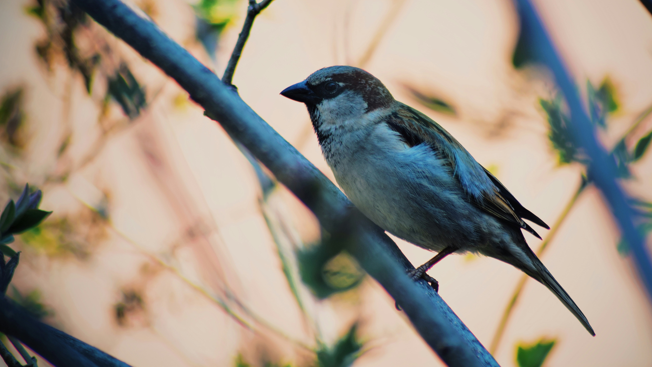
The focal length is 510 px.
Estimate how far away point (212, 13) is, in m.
0.179
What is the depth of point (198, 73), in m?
0.106
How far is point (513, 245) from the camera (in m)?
0.186
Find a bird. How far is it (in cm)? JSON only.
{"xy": [417, 176], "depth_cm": 17.8}
